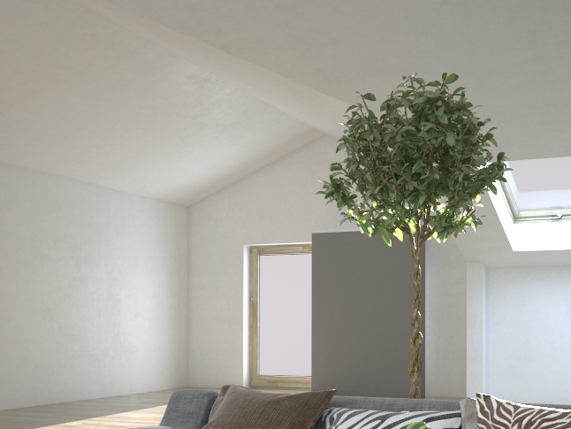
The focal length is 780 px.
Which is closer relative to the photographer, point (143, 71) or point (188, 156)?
point (143, 71)

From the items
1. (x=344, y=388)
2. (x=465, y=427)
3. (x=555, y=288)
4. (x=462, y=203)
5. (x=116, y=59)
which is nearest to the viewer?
(x=465, y=427)

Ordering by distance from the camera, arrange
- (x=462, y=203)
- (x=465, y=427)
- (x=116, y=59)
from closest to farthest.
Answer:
(x=465, y=427), (x=462, y=203), (x=116, y=59)

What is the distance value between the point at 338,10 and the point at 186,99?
12.0 feet

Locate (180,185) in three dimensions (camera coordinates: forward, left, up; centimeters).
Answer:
(1158, 147, 39)

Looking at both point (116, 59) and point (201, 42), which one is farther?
point (116, 59)

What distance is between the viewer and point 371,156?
3279mm

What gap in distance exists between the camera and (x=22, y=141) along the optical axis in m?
9.08

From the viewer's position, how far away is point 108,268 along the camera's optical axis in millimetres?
10757

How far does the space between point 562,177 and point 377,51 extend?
2838mm

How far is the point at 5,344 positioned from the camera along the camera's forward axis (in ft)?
30.1

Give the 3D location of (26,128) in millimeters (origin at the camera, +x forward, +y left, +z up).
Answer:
(8861, 2705, 869)

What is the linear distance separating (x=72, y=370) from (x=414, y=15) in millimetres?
6450

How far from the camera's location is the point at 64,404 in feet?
31.4

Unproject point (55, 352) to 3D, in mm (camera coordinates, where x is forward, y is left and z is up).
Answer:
(9793, 2784, -1688)

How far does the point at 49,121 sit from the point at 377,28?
4.25 m

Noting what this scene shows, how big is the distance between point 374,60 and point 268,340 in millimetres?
6279

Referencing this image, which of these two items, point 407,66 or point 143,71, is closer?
point 407,66

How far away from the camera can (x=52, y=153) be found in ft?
31.3

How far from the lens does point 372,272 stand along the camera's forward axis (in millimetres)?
10548

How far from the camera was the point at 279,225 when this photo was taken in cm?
1168

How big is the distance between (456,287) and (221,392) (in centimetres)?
756

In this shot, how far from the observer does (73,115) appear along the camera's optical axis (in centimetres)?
890
